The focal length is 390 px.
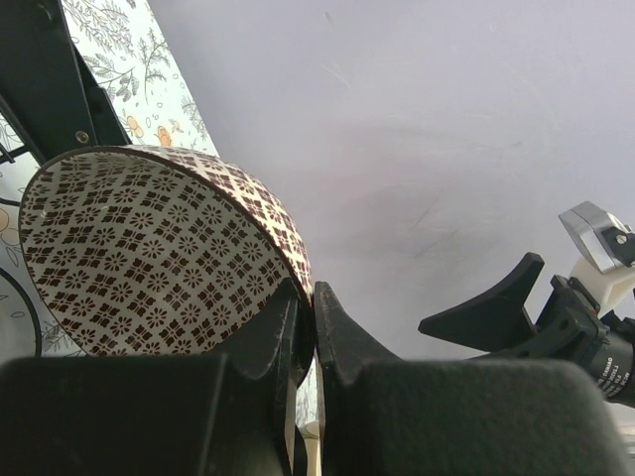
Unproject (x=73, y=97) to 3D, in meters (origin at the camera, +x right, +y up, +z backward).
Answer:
(-0.095, 0.058, -0.154)

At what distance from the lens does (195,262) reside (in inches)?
6.81

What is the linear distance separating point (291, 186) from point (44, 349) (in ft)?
1.094

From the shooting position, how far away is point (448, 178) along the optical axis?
45.1 cm

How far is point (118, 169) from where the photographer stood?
14.1 centimetres

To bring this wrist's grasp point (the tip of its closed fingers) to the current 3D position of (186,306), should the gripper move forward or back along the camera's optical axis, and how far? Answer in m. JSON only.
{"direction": "forward", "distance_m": 0.026}

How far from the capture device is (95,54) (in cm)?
27.1

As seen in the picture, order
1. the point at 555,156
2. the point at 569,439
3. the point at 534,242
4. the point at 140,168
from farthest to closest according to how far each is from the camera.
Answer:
the point at 534,242, the point at 555,156, the point at 140,168, the point at 569,439

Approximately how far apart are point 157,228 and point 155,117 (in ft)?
0.645

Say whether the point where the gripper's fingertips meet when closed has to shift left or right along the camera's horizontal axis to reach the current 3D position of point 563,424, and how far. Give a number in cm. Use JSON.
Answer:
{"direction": "right", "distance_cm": 2.1}

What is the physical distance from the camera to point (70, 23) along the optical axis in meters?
0.255

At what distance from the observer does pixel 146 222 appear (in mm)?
163

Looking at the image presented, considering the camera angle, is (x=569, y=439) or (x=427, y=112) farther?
(x=427, y=112)

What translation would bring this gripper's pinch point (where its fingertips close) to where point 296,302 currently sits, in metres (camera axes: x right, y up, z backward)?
(-0.003, -0.001, 0.030)

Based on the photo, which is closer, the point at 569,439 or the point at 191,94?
the point at 569,439

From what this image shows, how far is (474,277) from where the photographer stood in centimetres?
51.8

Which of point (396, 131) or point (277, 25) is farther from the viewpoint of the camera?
point (396, 131)

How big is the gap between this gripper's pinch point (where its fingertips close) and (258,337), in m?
0.061

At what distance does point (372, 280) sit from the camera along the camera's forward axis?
54.2 centimetres

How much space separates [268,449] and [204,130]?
38.4cm

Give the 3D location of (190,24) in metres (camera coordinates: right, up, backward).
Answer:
(-0.122, 0.222, -0.394)

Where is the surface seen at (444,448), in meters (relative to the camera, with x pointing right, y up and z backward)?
(0.010, -0.016, -0.029)

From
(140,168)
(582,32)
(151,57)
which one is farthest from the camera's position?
(582,32)

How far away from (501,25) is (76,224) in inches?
15.94

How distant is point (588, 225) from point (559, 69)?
0.209 meters

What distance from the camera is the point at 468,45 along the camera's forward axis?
0.381m

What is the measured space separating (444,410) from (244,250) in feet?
0.458
